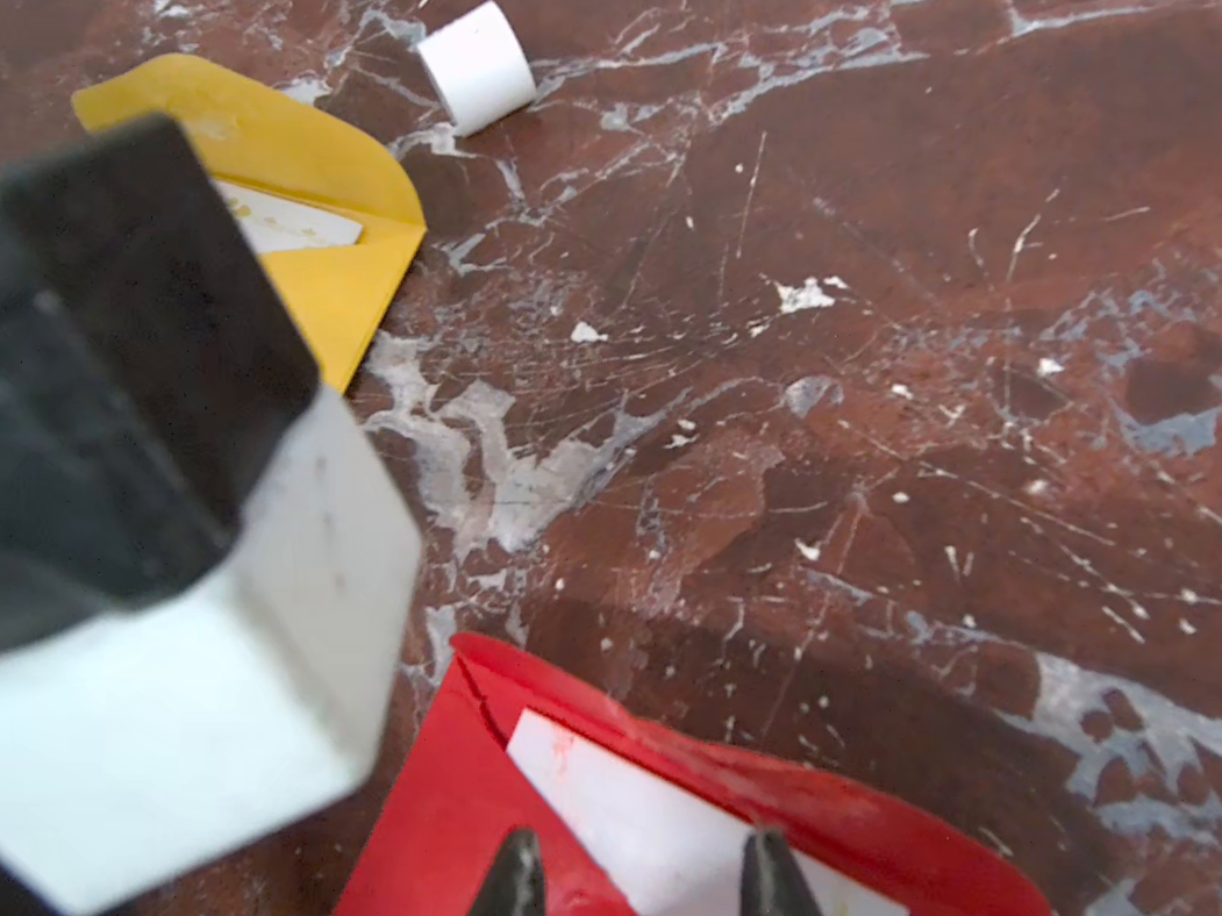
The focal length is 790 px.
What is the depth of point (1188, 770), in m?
0.132
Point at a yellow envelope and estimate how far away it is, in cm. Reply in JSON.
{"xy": [263, 141], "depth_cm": 19.5}
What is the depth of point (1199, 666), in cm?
13.8
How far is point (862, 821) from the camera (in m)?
0.133
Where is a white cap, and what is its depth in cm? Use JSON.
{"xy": [472, 54], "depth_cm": 19.3}
